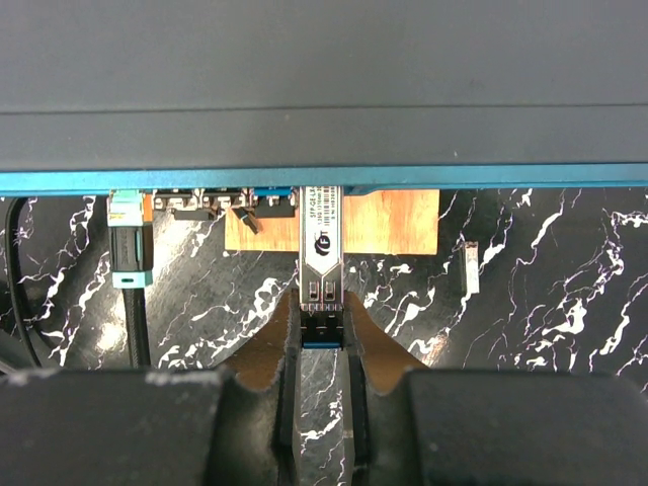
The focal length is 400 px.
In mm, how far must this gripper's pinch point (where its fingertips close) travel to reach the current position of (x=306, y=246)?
33

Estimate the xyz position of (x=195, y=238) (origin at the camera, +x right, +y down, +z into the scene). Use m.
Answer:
(-0.139, -0.010, 0.418)

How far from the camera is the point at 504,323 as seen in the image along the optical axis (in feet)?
1.452

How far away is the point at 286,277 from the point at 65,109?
1.083 feet

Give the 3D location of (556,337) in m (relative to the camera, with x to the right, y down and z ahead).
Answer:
(0.260, 0.103, 0.447)

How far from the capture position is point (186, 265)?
0.419 m

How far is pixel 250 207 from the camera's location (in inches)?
4.63

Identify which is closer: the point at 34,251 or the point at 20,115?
the point at 20,115

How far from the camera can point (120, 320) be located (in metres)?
0.419

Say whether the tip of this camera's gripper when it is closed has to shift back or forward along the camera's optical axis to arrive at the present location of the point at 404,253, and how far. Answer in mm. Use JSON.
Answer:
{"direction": "forward", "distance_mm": 273}

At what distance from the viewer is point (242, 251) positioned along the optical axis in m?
0.421

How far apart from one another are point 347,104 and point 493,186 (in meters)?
0.048

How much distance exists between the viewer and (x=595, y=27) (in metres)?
0.106

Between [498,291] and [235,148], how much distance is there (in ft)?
1.324

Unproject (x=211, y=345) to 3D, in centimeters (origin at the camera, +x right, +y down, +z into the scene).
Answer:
(-12.6, 10.6, 42.6)

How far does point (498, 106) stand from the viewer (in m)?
0.108

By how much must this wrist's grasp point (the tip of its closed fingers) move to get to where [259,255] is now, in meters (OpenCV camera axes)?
(-0.071, -0.011, 0.273)

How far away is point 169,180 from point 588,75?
0.118 meters

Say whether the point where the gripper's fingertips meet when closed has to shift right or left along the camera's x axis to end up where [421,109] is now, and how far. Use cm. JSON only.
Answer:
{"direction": "right", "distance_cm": 2.7}

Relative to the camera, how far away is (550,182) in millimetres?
111

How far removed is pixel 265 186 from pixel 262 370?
5.2 centimetres

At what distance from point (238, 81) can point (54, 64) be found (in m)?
0.049

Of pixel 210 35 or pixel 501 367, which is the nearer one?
pixel 210 35

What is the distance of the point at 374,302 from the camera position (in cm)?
43.3
